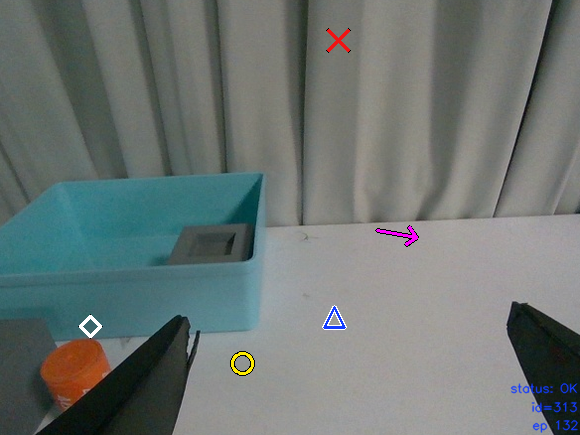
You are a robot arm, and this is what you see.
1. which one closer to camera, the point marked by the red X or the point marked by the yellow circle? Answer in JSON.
{"estimate": "point marked by the yellow circle"}
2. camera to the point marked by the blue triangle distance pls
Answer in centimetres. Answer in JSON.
{"estimate_cm": 46.8}
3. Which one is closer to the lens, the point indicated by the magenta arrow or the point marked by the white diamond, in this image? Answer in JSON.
{"estimate": "point marked by the white diamond"}
